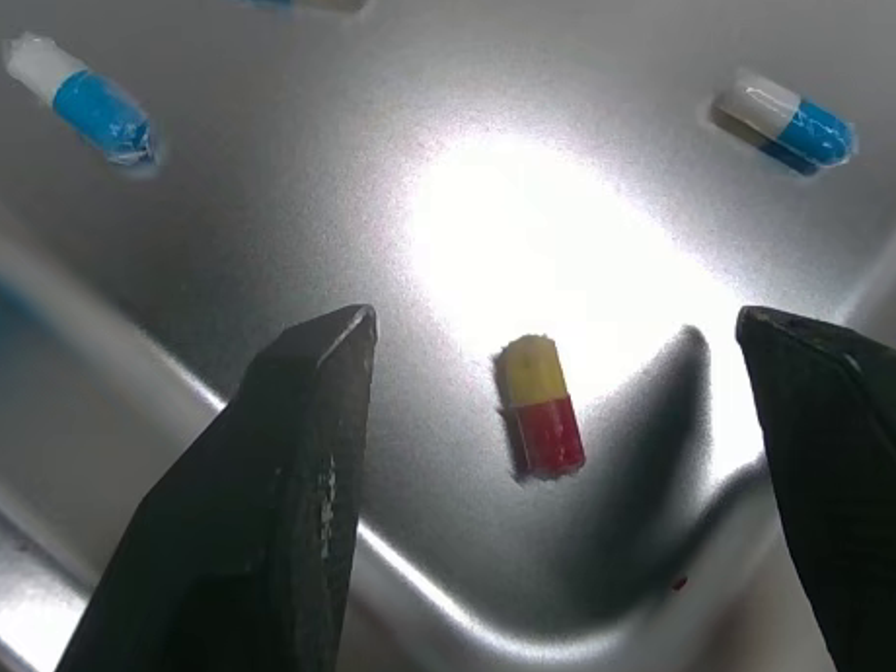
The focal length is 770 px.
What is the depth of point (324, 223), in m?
0.11
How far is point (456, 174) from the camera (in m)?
0.11
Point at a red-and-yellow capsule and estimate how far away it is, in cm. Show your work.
Position in the image: (542, 406)
Edges: (521, 337), (560, 476)
Span in the image = sqrt((560 - 521)^2 + (476 - 337)^2) = 144 px
Actual span ≈ 1.9 cm
Distance from the camera = focal length * actual span / span in the image = 770 * 1.9 / 144 = 10.2 cm
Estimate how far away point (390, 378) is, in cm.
10.4
